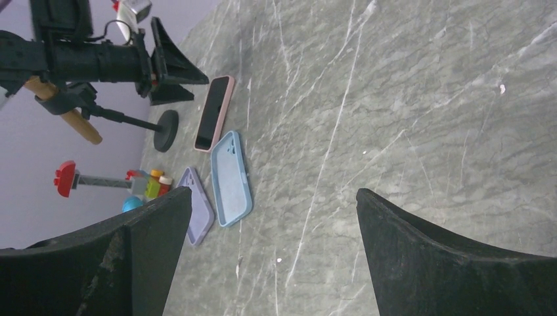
State how much farther from the camera pixel (464, 93) is than pixel (454, 289). Reply in plain English. -> 7.3 inches behind.
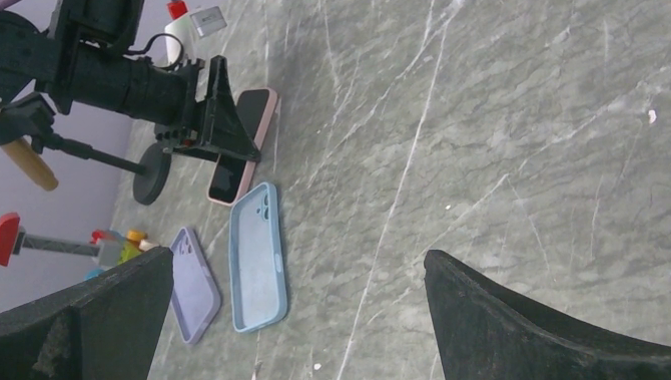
State how much farther from the camera pixel (31, 70) is than pixel (553, 304). Reply in plain English. -> 4.0 inches behind.
